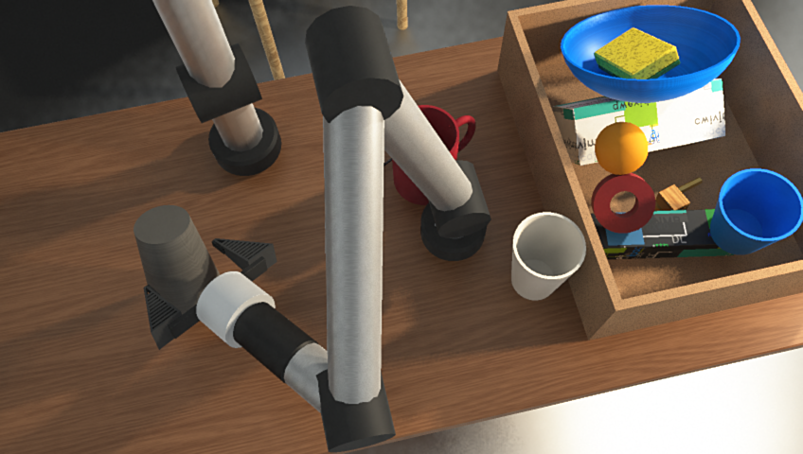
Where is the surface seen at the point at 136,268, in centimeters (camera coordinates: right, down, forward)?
(-33.2, 5.2, 84.6)

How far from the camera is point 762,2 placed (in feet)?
6.087

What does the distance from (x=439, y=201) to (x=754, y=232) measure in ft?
1.260

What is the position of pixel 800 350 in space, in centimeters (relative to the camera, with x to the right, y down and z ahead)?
(86.7, 26.8, 146.5)

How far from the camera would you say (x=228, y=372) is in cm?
79.0

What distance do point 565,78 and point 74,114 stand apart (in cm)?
135.3

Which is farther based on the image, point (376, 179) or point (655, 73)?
point (655, 73)

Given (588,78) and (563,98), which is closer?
(588,78)

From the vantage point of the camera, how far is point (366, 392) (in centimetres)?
59.2

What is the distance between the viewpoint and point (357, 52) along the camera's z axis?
48.1 cm

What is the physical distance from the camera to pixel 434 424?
0.761 metres

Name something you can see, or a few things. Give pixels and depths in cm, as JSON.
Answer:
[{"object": "sponge", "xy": [636, 56], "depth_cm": 79.1}, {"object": "block", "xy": [671, 200], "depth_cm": 83.1}]

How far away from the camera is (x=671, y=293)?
0.693m

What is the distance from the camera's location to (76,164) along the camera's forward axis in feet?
2.983

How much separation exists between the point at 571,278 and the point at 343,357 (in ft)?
1.148

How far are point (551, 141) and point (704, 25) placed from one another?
25.2 centimetres

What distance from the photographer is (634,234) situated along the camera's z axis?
80.4 centimetres

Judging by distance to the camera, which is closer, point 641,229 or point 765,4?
point 641,229
